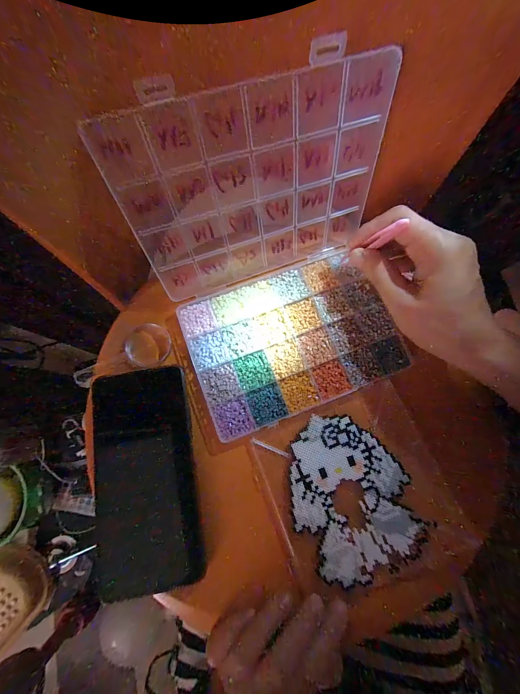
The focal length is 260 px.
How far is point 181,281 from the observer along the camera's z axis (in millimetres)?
233

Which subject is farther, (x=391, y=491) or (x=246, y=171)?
(x=391, y=491)

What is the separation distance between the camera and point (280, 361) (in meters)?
0.238

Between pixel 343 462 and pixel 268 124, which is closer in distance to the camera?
pixel 268 124

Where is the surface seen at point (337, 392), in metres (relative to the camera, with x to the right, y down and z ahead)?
(0.070, 0.041, 0.234)

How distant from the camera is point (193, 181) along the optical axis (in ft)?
0.591

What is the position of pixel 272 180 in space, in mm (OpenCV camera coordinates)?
(9, -123, 192)

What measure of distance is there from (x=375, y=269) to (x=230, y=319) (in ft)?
0.431

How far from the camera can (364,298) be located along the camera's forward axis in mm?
257

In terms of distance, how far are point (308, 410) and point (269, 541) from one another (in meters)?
0.110

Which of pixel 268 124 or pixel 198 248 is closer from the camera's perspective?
pixel 268 124

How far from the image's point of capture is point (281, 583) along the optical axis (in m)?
0.202

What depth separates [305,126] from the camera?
0.171 meters

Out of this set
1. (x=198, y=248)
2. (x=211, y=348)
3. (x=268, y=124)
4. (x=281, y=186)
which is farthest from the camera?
(x=211, y=348)

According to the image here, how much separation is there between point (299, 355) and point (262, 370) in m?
0.038

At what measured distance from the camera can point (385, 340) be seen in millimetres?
245

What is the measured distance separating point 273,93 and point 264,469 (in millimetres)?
265

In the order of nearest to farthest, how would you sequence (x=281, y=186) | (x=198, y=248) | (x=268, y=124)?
(x=268, y=124) < (x=281, y=186) < (x=198, y=248)

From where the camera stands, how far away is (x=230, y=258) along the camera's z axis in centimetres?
23.3

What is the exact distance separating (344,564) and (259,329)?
0.665 ft

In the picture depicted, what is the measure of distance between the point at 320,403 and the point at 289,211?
0.165 m

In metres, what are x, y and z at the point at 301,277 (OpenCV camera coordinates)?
(0.041, -0.069, 0.255)

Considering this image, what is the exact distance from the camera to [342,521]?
211 millimetres
